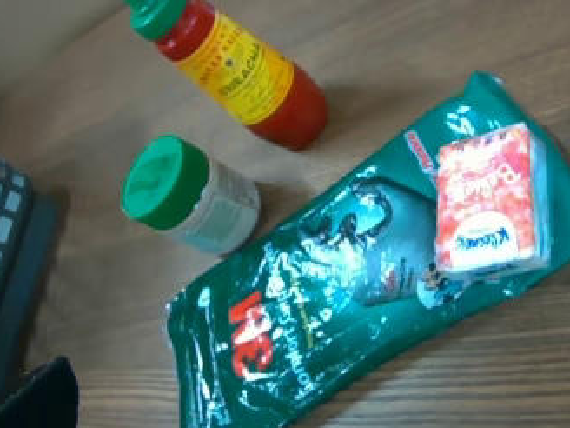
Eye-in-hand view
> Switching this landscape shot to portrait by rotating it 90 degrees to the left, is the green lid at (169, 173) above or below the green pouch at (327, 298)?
Below.
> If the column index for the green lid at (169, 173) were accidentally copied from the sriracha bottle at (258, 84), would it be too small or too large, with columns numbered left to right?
Too large.
